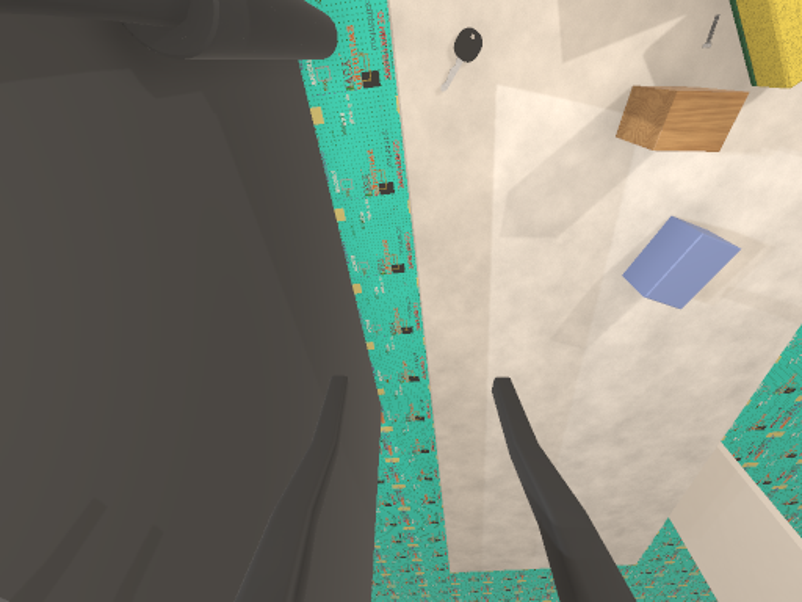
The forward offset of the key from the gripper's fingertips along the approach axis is 280mm.
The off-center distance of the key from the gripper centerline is 49mm to the right.
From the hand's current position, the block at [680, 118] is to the right.
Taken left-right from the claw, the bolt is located 260mm to the right.
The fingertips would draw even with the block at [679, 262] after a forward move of 231mm.
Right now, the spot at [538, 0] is 338mm from the gripper tips.
